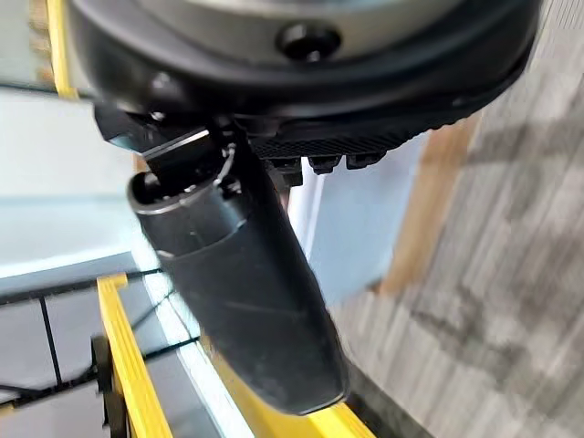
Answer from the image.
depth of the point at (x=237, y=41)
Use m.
0.050 m
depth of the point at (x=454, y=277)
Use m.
0.645 m
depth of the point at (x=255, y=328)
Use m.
0.085 m
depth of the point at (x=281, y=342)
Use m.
0.089 m
